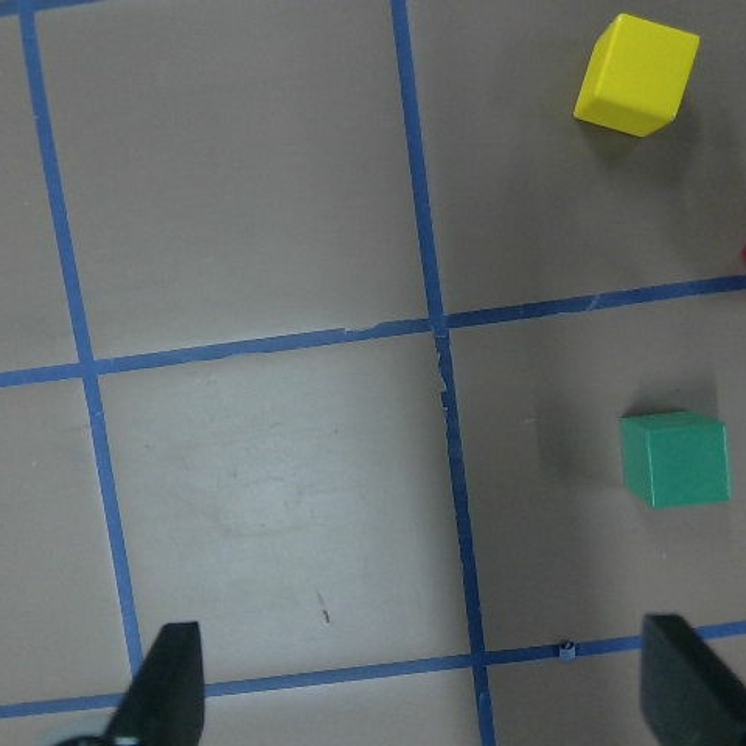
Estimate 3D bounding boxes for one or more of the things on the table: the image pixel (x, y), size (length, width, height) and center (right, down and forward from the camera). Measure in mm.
- yellow cube: [637, 73], [54, 54, 55], [155, -177, 441] mm
- green cube: [673, 459], [53, 52, 51], [191, 52, 468] mm

